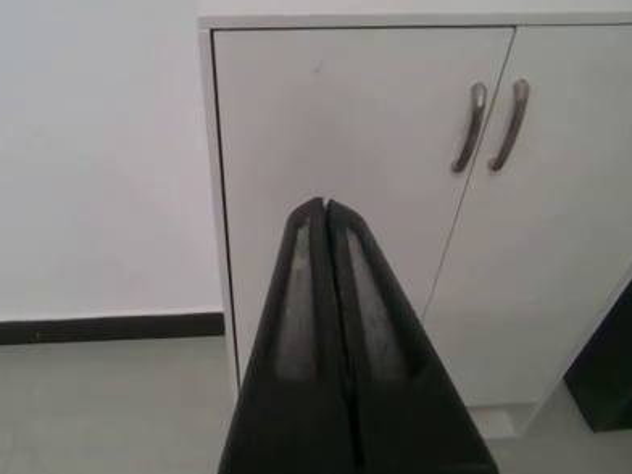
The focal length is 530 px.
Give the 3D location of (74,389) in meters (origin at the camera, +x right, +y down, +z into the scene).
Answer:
(-0.458, 0.290, 0.978)

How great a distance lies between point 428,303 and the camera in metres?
0.67

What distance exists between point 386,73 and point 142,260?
63.6 cm

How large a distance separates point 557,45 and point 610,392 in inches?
27.70

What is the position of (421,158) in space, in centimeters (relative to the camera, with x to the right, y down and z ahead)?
(9.8, -7.4, 50.9)

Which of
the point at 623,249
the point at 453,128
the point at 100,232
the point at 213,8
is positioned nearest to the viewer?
the point at 213,8

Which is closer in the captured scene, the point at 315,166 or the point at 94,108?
the point at 315,166

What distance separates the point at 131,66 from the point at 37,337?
62.3 centimetres

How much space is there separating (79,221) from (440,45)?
654 millimetres

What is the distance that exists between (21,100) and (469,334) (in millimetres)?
687

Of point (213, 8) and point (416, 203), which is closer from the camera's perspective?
point (213, 8)

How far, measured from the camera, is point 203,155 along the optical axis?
2.597 ft

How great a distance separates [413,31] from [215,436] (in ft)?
2.56

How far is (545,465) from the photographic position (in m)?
0.99

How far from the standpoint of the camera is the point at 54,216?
2.746 feet

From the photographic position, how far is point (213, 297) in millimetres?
1023

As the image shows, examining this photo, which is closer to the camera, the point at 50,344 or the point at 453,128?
the point at 453,128

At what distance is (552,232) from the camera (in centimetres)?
60.8

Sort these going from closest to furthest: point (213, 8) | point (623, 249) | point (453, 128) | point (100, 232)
point (213, 8), point (453, 128), point (623, 249), point (100, 232)

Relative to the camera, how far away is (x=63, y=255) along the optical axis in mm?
895

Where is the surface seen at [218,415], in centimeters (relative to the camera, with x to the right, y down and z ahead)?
(-18.2, 33.0, 97.1)

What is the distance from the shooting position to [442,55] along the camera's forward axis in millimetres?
438

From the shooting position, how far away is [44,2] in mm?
620
